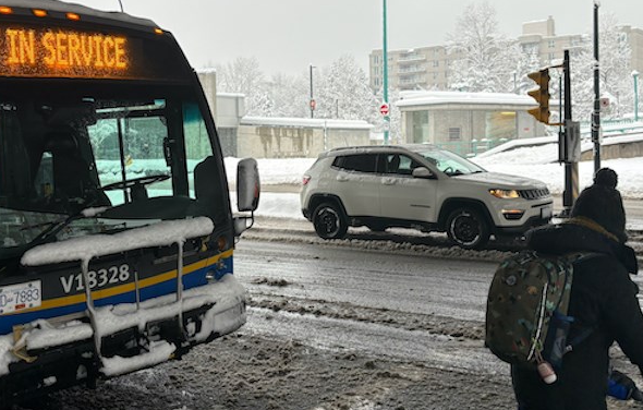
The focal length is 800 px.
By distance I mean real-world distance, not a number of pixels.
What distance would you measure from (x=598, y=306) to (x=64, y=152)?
3.51 m

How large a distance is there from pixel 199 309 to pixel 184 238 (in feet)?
1.90

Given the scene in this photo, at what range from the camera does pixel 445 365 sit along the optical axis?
722 centimetres

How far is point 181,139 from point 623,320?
3.68m

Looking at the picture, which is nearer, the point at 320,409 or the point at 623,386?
the point at 623,386

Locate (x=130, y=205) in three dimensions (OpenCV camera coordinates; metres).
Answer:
(-1.35, 0.00, 5.60)

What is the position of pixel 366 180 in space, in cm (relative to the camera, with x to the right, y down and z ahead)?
(87, -47, 1564)

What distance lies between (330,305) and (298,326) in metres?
1.12

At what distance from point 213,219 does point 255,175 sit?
0.77 metres

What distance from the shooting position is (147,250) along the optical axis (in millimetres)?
5502

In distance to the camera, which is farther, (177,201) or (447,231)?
(447,231)

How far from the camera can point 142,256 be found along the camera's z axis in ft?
17.9

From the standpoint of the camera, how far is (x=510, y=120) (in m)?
48.5

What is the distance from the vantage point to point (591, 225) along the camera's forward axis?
3.72m

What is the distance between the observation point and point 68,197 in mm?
5236

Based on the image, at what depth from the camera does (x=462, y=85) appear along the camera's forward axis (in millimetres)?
64723

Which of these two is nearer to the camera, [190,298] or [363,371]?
[190,298]

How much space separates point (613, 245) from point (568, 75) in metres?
11.8

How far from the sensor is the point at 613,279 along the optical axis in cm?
354

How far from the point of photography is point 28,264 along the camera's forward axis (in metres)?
4.72

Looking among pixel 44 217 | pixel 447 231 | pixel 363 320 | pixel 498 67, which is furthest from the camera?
pixel 498 67

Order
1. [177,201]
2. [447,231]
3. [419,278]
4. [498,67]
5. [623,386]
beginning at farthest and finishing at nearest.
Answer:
1. [498,67]
2. [447,231]
3. [419,278]
4. [177,201]
5. [623,386]

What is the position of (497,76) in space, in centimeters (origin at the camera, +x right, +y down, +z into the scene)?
(1637, -1193, 7582)
